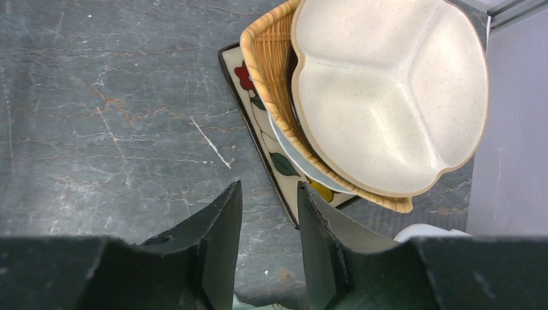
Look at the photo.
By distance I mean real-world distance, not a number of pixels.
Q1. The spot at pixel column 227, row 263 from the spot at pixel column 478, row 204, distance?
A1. Approximately 17.6 in.

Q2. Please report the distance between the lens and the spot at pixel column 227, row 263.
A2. Approximately 3.8 in.

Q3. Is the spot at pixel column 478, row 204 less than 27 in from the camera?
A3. Yes.

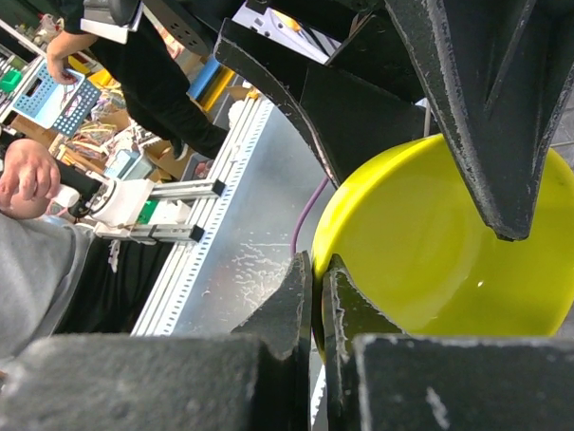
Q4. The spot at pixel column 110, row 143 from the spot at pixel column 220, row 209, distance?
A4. Approximately 92.1 in.

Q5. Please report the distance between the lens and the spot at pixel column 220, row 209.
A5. Approximately 33.3 in.

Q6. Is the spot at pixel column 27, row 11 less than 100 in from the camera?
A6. No.

